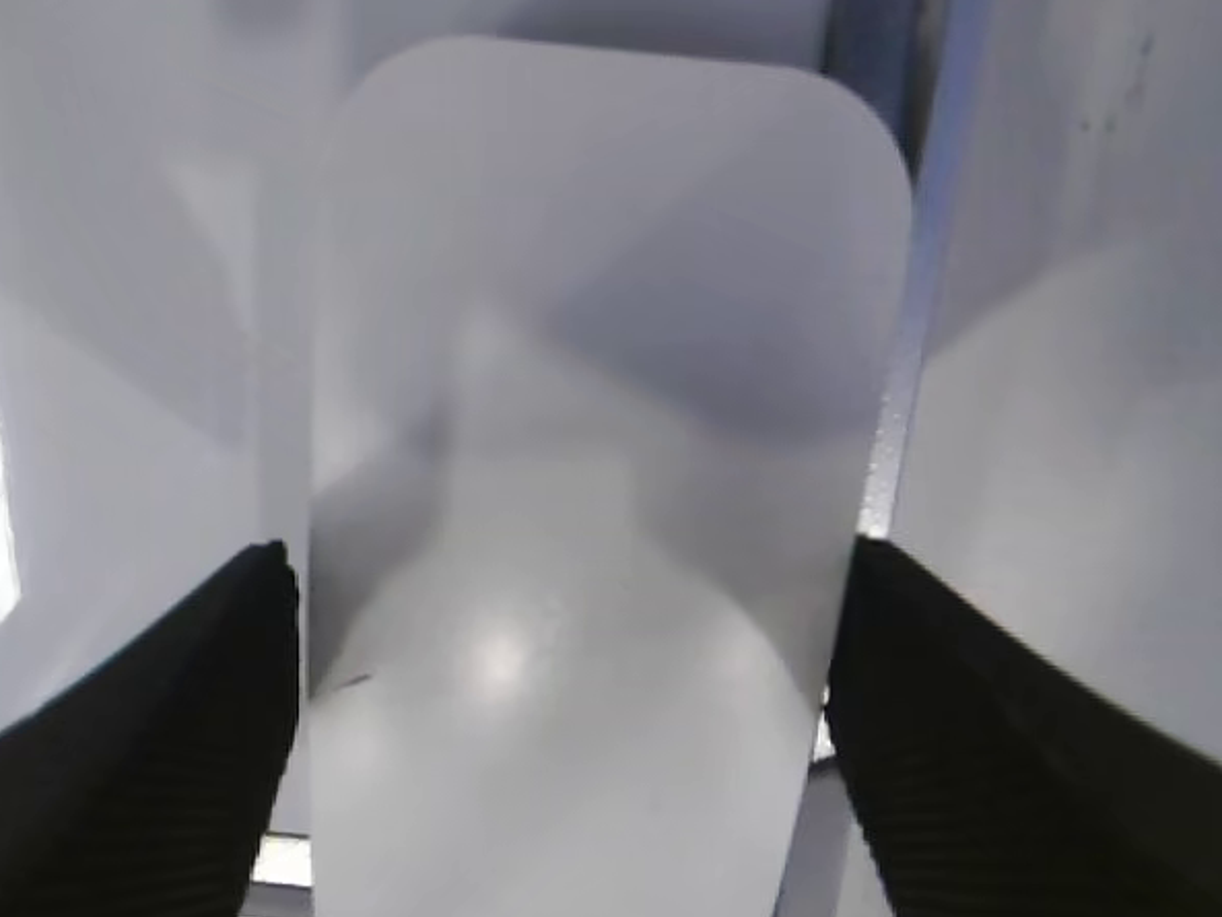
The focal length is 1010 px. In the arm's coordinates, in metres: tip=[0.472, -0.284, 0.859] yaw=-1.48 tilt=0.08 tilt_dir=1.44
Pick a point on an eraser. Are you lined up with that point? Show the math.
Eraser: at (594, 452)
Spot straight below the gripper: (557, 603)
Offset right in the image ~ 0.004 m
Offset up in the image ~ 0.025 m
Image right, in the arm's axes = (cos(yaw), sin(yaw)) = (cos(-1.48), sin(-1.48)) = (0.091, -0.996)
Image up, in the arm's axes = (-sin(yaw), cos(yaw)) = (0.996, 0.091)
Move = offset right * image right + offset up * image up = 0.004 * (0.091, -0.996) + 0.025 * (0.996, 0.091) = (0.025, -0.002) m
New position = tip + move = (0.472, -0.284) + (0.025, -0.002) = (0.497, -0.286) m
Length of the move = sqrt(0.025**2 + (-0.002)**2) = 0.025 m
Lined up (within 0.02 m)? 0.025 >= 0.02, so no
